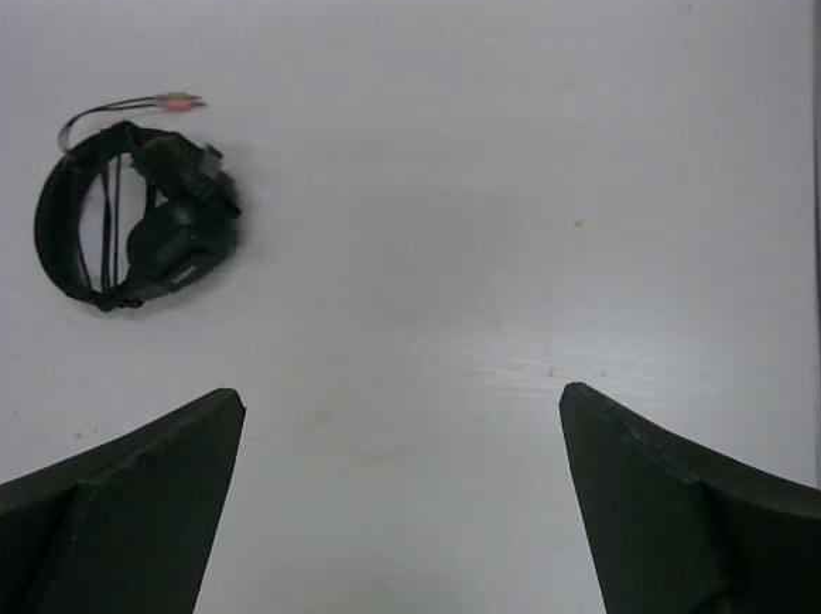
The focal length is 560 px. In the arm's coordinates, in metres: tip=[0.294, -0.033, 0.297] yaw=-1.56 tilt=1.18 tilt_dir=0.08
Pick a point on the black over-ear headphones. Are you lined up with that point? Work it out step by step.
Black over-ear headphones: at (185, 235)
Spot straight below the gripper: (480, 459)
Error right in the picture ≈ -0.217 m
Error up in the picture ≈ 0.171 m
Picture right, in the arm's axes = (cos(yaw), sin(yaw)) = (cos(-1.56), sin(-1.56)) = (0.011, -1.000)
Picture up, in the arm's axes = (-sin(yaw), cos(yaw)) = (1.000, 0.011)
Move = error right * picture right + error up * picture up = -0.217 * (0.011, -1.000) + 0.171 * (1.000, 0.011) = (0.169, 0.219) m
Target = tip + move = (0.294, -0.033) + (0.169, 0.219) = (0.463, 0.186) m
Distance to move = sqrt(0.169^2 + 0.219^2) = 0.277 m
Lined up (within 0.02 m)? 0.277 >= 0.02, so no
